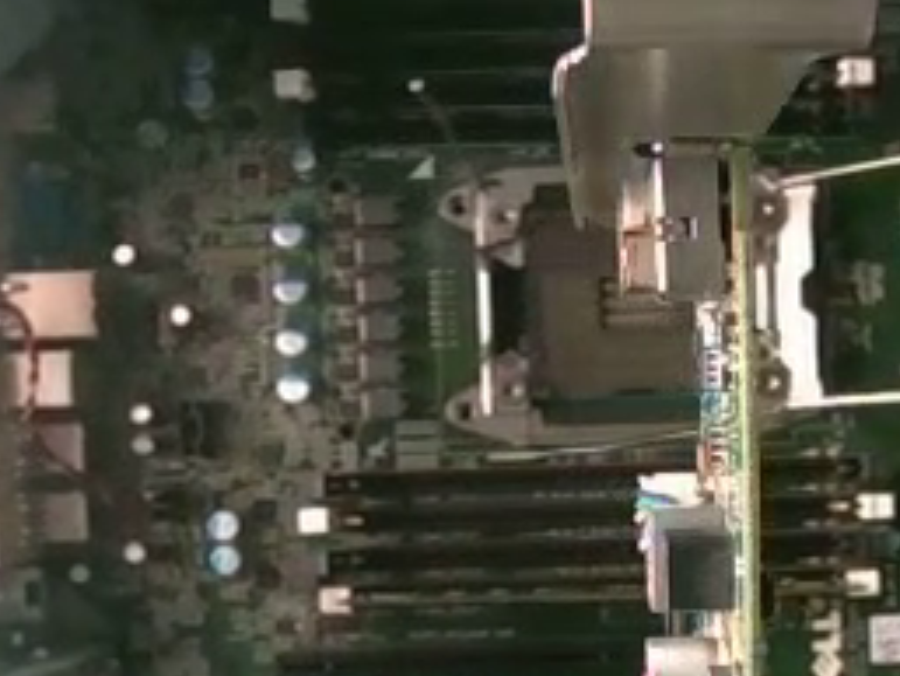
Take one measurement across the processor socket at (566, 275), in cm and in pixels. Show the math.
True size ≈ 7.1 cm
Endpoints: (563, 179), (572, 441)
Apparent size = sqrt((572 - 563)^2 + (441 - 179)^2) = 262 px
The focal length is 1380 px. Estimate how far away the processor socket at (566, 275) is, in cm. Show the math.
Depth = focal length * true size / apparent size = 1380 * 7.1 / 262 = 37.4 cm
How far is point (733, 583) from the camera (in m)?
0.147
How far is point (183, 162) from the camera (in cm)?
37.2
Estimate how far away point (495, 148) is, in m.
0.374
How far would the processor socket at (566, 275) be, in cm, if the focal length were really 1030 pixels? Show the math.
Depth = focal length * true size / apparent size = 1030 * 7.1 / 262 = 27.9 cm
